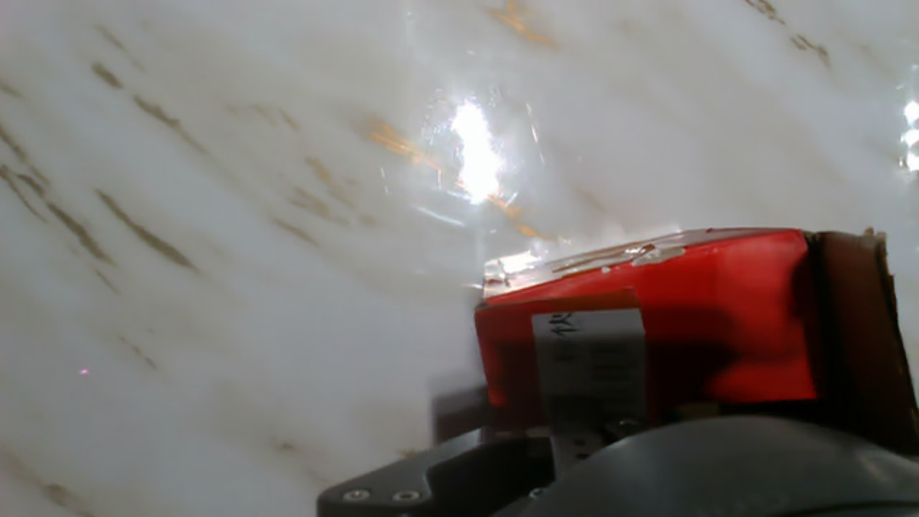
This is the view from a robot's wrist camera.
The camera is 0.371 m above the table.
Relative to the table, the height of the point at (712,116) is 0.000 m.
